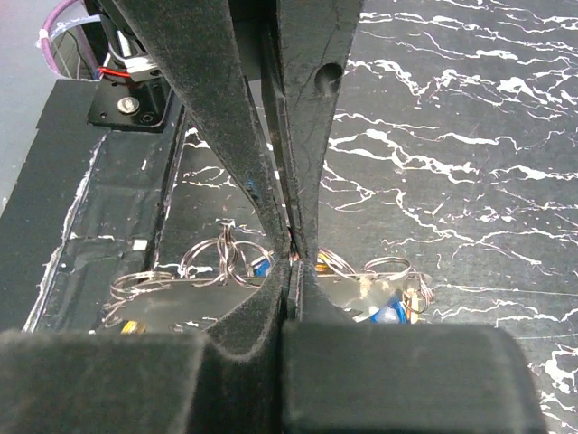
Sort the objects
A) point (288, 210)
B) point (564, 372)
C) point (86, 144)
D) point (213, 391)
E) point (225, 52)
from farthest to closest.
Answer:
point (86, 144)
point (564, 372)
point (288, 210)
point (225, 52)
point (213, 391)

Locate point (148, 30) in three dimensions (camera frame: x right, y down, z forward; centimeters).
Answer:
(-2.8, -3.8, 8.1)

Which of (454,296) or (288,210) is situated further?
(454,296)

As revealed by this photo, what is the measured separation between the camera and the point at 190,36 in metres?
0.084

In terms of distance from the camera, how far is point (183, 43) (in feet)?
0.281

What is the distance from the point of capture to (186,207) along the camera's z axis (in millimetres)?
339

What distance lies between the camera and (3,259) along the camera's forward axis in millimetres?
307

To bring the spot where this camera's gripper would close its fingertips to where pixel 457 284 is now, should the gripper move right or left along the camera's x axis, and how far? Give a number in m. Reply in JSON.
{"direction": "right", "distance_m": 0.139}

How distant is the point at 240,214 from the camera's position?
0.338 meters

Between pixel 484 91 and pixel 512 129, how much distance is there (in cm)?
5.7

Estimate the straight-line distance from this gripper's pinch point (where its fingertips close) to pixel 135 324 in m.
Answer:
0.185

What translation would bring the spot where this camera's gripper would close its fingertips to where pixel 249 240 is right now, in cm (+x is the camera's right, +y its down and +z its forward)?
(-3.4, 0.0, 17.8)

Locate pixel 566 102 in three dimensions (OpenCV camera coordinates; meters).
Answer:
(0.320, -0.132, 0.430)

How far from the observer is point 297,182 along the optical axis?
12.5 cm

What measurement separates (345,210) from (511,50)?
12.87 inches

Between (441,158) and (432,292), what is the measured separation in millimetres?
142

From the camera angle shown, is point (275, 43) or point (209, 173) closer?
point (275, 43)

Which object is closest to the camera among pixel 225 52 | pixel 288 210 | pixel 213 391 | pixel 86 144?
pixel 213 391

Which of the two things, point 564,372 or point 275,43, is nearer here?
point 275,43

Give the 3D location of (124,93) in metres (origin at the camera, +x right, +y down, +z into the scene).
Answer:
(-0.159, -0.120, 0.389)

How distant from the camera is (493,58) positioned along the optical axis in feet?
1.505

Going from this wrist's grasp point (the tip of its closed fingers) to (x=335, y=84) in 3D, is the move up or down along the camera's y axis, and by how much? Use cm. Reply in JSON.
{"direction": "up", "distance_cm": 5.5}

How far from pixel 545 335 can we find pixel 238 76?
32.4 cm

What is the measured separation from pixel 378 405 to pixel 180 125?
1.260 ft

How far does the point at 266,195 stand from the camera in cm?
12.7

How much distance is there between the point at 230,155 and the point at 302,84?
29mm

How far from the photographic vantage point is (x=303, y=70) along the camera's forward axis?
100 mm
